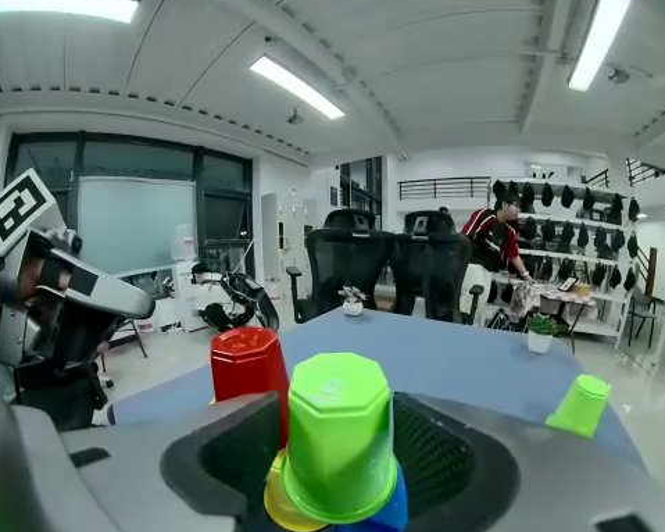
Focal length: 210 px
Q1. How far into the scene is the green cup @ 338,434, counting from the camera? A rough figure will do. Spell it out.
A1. Seven centimetres

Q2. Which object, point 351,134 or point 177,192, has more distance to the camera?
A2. Point 351,134

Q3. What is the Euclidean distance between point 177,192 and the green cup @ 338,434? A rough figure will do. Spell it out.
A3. Three hundred sixty-two centimetres

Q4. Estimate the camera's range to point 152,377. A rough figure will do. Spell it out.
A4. One hundred thirty centimetres

